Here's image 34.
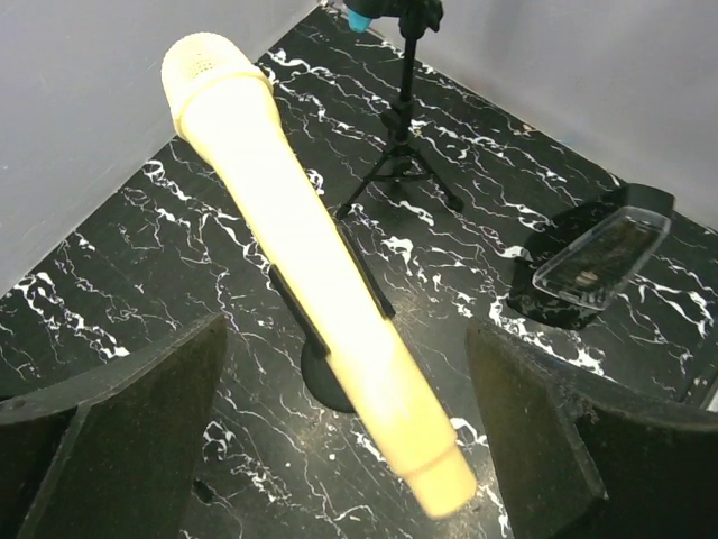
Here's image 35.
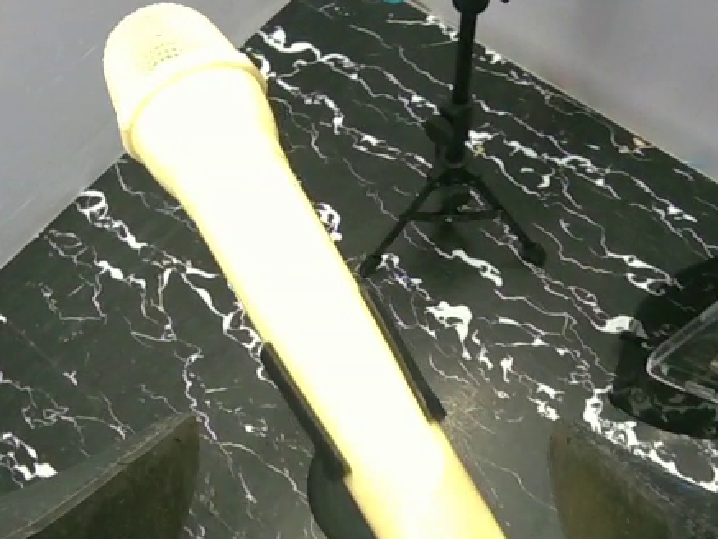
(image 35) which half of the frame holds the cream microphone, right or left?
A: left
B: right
A: left

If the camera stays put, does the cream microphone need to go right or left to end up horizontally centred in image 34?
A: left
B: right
B: right

